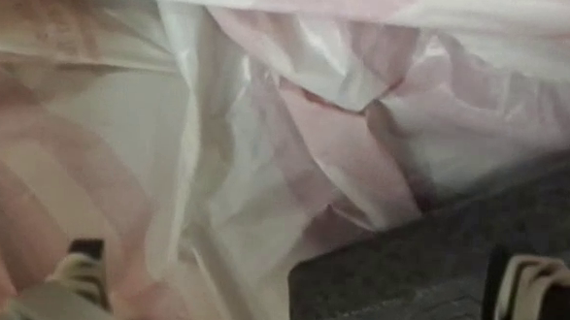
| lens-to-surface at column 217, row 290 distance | 10.3 inches |
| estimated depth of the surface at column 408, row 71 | 8.0 inches |
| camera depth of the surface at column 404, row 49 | 7.8 inches |
